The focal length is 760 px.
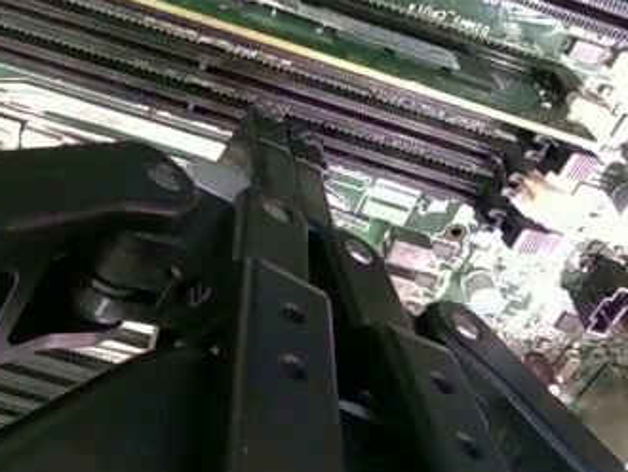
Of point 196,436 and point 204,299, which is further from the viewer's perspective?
point 204,299

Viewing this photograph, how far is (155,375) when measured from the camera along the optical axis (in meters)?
0.080

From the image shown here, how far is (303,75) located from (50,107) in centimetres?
5.9

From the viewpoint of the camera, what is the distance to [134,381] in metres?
0.078

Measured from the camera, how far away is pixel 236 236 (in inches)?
4.22

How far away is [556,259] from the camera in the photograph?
0.201m

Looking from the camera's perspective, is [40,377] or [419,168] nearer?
[419,168]

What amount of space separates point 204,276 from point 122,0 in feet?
0.248

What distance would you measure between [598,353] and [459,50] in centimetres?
10.3

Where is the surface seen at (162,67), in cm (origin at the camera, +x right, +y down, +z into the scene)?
(-3.4, -3.8, 16.5)

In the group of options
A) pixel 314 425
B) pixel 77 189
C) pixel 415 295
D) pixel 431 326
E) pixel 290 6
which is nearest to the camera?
pixel 314 425

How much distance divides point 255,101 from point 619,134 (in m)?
0.082

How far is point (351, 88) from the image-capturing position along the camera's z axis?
0.561ft

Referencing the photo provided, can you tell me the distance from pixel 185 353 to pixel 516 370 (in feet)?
0.184

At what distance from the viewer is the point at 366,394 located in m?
0.097

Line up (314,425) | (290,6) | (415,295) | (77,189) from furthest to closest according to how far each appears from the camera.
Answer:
(415,295) > (290,6) > (77,189) > (314,425)

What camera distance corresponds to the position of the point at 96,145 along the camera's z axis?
10.7 cm

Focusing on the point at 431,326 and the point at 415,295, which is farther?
the point at 415,295

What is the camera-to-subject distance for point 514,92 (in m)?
0.152

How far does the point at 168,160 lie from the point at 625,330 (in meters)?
0.141

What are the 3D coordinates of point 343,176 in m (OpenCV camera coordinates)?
(0.007, -0.015, 0.185)

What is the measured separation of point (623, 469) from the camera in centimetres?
10.6

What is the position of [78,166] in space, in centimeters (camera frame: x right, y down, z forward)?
(-3.2, -1.0, 10.1)
